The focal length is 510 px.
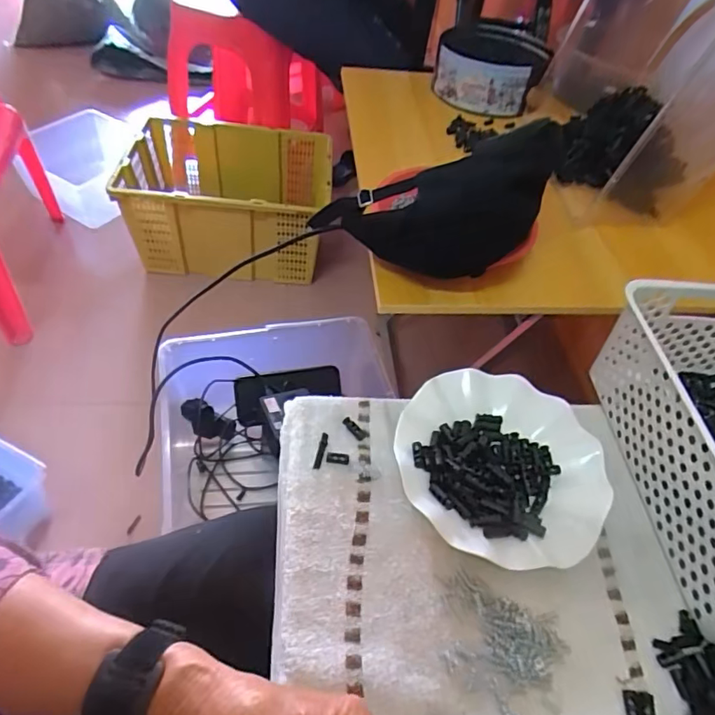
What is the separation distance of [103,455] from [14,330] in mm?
317

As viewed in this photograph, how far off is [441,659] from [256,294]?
1.059m

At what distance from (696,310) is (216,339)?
23.10 inches

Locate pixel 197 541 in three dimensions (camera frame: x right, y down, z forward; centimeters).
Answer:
(-14.7, 16.9, 46.5)

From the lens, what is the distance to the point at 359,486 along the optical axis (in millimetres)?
433

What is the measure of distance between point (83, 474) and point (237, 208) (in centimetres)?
65.2

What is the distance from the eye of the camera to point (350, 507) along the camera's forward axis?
0.419 metres

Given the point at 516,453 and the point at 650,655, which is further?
the point at 516,453

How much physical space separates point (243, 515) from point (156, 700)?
0.688ft

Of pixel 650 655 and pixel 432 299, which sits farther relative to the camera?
pixel 432 299

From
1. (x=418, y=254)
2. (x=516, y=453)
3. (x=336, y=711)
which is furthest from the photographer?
(x=418, y=254)

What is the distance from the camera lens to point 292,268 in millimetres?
1286

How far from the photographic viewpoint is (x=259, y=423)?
0.787 meters

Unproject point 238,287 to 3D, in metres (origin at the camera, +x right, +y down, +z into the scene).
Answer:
(-0.302, -0.178, 1.283)

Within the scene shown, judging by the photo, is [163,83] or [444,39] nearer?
[444,39]

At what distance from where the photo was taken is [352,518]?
16.29 inches

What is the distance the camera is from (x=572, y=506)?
1.412 feet

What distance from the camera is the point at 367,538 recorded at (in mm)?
405

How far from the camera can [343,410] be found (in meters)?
0.477

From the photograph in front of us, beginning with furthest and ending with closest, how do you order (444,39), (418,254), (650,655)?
1. (444,39)
2. (418,254)
3. (650,655)

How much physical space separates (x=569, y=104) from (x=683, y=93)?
1.069ft

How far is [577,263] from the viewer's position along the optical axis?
0.604 m

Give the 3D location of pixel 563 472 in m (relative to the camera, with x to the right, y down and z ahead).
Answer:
(0.184, 0.103, 0.452)
